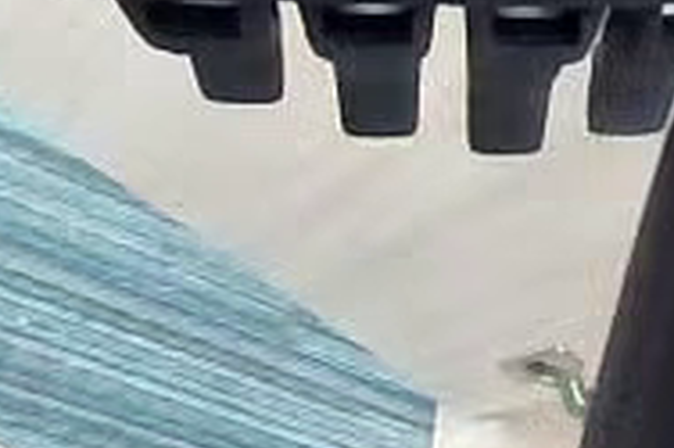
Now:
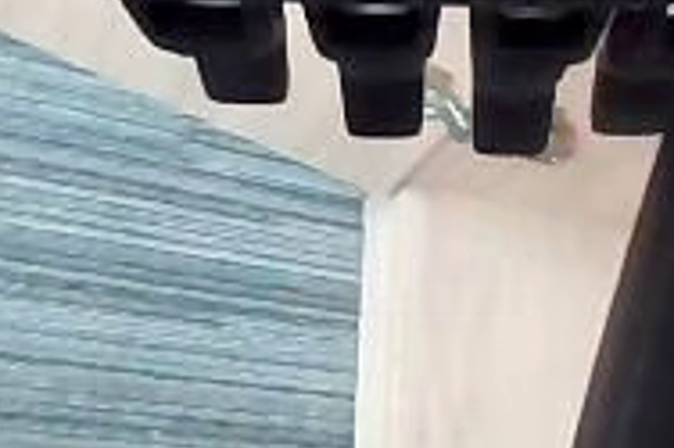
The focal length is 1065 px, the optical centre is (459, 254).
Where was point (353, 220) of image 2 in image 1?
[425, 421]
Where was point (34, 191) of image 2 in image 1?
[148, 353]
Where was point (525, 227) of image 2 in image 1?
out of view
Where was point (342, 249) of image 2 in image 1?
out of view
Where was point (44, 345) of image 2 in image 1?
out of view
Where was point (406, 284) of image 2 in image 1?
out of view
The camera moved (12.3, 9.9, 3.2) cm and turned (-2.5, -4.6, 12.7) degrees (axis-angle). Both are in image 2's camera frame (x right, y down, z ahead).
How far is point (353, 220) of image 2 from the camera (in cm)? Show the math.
Same point in image 1: (425, 421)
Lens distortion: small
Corrected for the turn = (425, 421) rotated by (2.5, 4.6, -12.7) degrees = (542, 368)
Shift in x = 542 - 353 = 189 px
Pixels from centre = 542 - 459 = 83 px
Depth = (focal length * move right - pixels from centre * move ahead) / shift = (1065 * 12.3 - 83 * 3.2) / 189 = (13099.5 - 265.6) / 189 = 12833.9 / 189 = 67.9 cm
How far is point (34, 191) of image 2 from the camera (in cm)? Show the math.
Same point in image 1: (148, 353)
Lens distortion: small
Corrected for the turn = (148, 353) rotated by (2.5, 4.6, -12.7) degrees = (263, 360)
Shift in x = 263 - 34 = 229 px
Pixels from centre = 263 - 459 = -196 px
Depth = (focal length * move right - pixels from centre * move ahead) / shift = (1065 * 12.3 - (-196) * 3.2) / 229 = (13099.5 - (-627.2)) / 229 = 13726.7 / 229 = 59.9 cm
